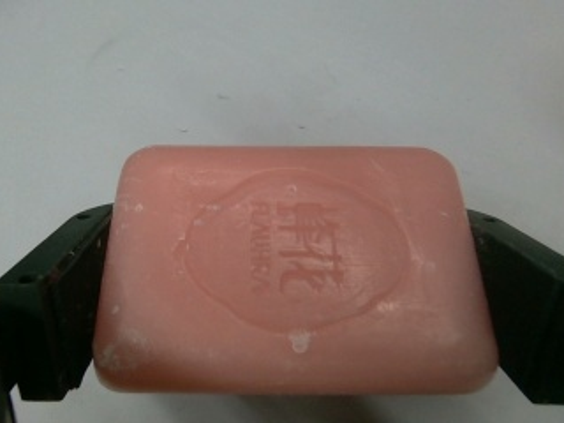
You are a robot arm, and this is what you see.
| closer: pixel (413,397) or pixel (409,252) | Pixel (409,252) |
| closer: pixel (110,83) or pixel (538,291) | Pixel (538,291) |
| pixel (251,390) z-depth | 69 millimetres |
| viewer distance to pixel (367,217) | 81 millimetres |
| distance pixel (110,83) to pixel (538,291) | 171 millimetres |
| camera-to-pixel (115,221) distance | 79 millimetres |
